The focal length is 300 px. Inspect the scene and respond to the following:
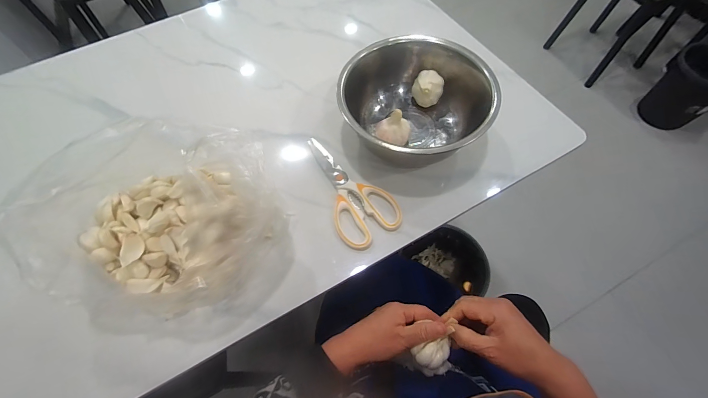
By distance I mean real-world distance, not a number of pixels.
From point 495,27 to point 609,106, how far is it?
2.806ft

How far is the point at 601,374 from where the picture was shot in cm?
108.4

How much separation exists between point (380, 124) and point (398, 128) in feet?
0.102

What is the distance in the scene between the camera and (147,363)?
0.368 m

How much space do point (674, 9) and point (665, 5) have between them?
2.38 inches

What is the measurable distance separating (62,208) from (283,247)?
0.937 feet

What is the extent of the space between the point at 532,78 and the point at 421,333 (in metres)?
1.961

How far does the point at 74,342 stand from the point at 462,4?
2496 millimetres

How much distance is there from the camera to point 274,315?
0.384 m

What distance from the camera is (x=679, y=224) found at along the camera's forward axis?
1373mm

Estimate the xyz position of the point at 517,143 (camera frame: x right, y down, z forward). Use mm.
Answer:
(262, -89, 487)

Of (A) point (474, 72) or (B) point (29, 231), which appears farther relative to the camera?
(A) point (474, 72)

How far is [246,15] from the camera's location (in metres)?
0.680

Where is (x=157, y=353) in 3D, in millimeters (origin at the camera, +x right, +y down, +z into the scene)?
(-241, 190, 373)

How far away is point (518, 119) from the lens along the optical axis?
0.508 meters

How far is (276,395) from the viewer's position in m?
0.331

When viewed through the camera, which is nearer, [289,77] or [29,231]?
[29,231]

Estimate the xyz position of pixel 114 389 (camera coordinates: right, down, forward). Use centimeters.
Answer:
(-28.0, 22.3, 35.5)

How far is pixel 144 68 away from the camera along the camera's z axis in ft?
1.968

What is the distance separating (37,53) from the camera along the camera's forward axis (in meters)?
1.371

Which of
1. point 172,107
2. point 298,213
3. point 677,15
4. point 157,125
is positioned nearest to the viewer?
point 157,125

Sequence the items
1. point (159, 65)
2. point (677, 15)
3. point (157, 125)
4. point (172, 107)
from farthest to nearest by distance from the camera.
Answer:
1. point (677, 15)
2. point (159, 65)
3. point (172, 107)
4. point (157, 125)

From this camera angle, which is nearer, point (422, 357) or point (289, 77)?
point (422, 357)
